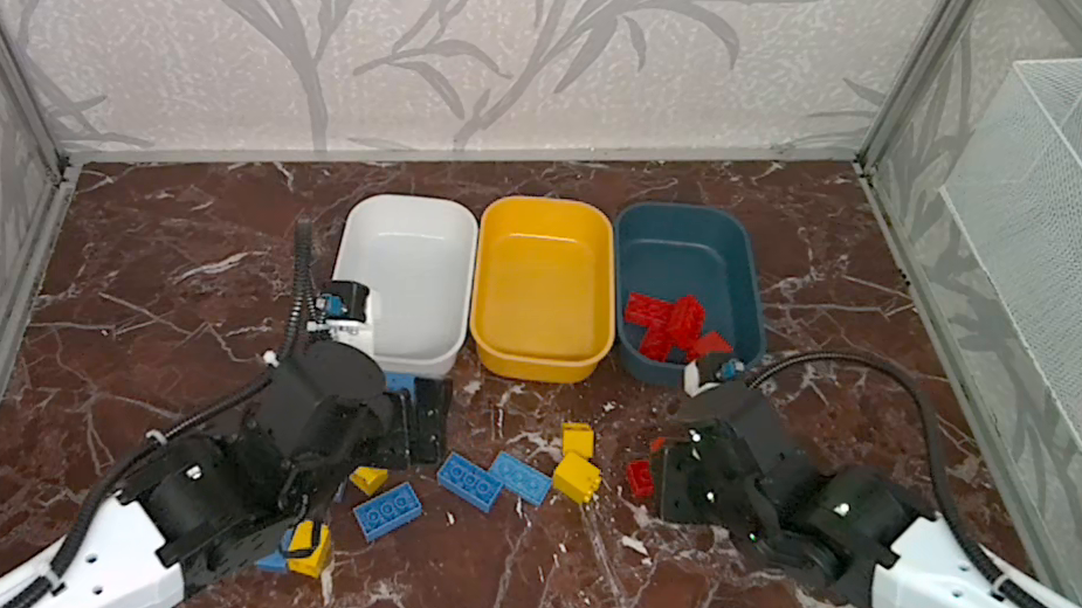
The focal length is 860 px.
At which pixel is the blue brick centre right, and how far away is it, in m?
(509, 471), 0.930 m
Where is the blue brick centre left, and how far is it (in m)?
(466, 478), 0.907 m
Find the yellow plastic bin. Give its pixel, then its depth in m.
(544, 271), 1.085 m
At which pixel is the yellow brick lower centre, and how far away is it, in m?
(576, 474), 0.903 m
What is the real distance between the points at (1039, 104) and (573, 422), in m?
0.541
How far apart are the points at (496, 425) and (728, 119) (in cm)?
58.8
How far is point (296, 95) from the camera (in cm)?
119.7
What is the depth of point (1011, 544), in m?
0.886
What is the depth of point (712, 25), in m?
1.118
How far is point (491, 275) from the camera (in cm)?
109.1
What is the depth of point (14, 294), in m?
1.139
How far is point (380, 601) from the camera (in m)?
0.848
